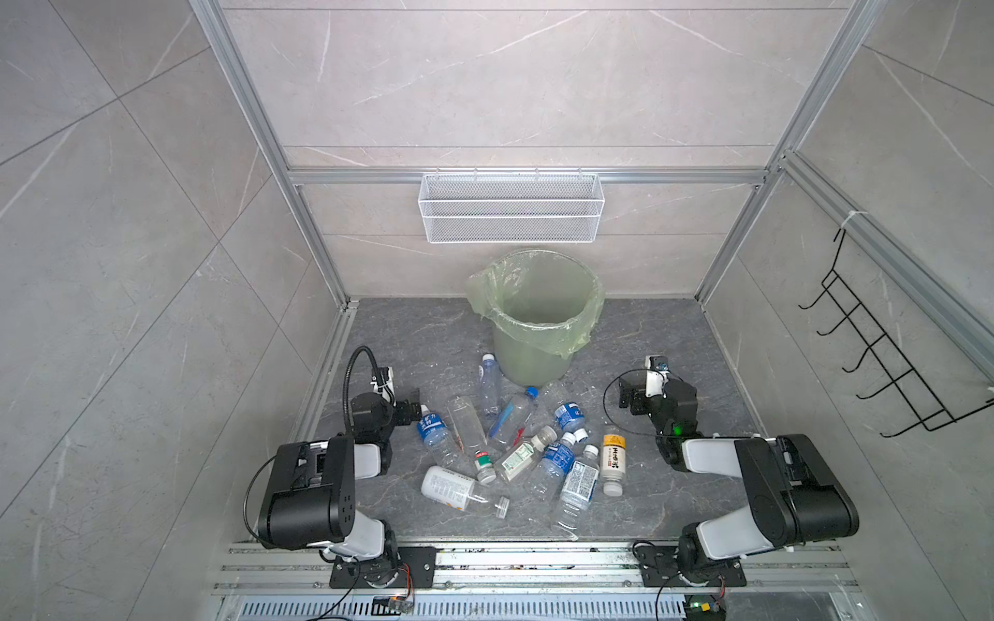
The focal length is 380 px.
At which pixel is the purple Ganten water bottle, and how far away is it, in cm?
(490, 376), 102.8 cm
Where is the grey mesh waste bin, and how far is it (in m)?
(527, 363), 0.872 m
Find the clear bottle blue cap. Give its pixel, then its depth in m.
(515, 411), 0.957 m
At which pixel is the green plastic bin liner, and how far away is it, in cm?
(547, 297), 104.5 cm
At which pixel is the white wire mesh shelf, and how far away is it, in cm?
(508, 213), 95.3 cm
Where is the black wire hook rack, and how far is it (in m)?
(850, 309), 0.739 m
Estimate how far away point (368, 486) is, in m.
0.86
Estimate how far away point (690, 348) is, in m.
1.11
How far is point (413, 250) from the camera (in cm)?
112.7
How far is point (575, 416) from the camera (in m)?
0.90
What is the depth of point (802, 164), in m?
0.84
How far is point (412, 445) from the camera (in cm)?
91.9
